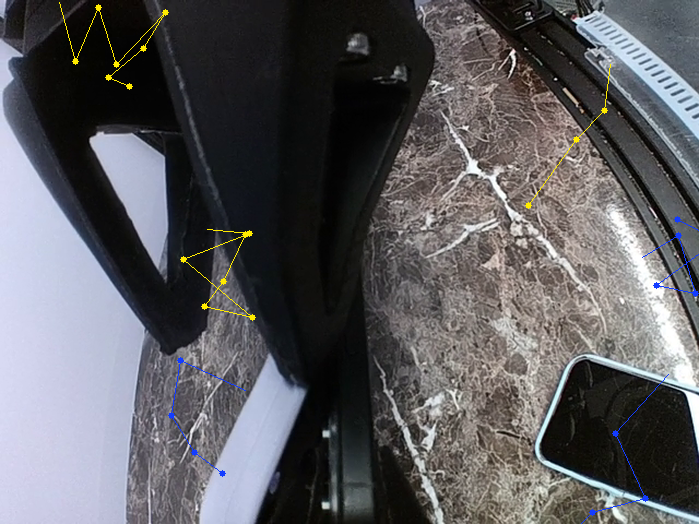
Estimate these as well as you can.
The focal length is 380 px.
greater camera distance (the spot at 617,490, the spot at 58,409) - the spot at 58,409
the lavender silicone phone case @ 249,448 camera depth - 6.4 cm
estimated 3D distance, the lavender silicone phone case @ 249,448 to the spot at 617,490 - 22.2 cm
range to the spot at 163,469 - 41.3 cm
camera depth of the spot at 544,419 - 19.9 cm
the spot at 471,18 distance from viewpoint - 44.3 cm
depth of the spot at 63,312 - 51.3 cm
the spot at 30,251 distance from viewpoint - 49.1 cm
